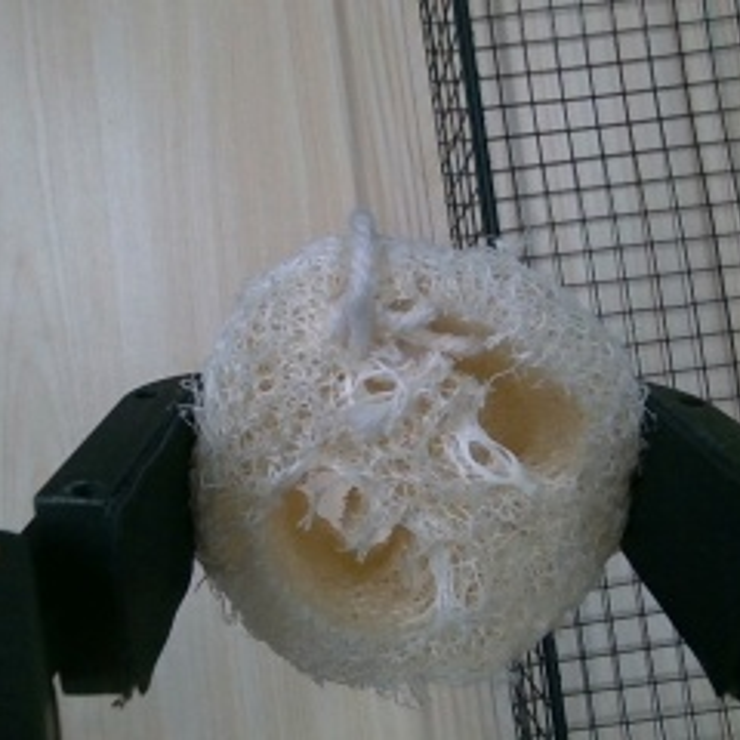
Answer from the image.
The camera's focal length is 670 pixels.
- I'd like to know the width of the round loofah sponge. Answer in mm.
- 49 millimeters
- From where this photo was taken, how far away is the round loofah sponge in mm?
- 73 millimeters
